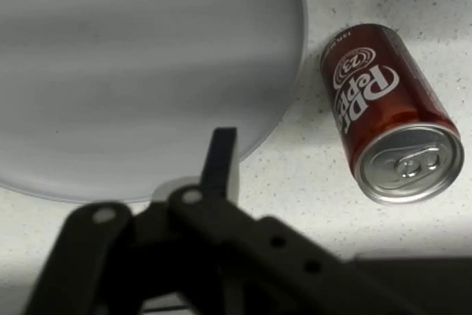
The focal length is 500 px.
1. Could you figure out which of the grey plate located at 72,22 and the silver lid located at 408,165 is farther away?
grey plate
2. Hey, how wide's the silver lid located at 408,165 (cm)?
5.4
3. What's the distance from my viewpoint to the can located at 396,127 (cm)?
23.4
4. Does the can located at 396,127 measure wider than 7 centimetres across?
Nope.
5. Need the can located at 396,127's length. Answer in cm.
11.0
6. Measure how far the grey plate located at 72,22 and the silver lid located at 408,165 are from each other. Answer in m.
0.207
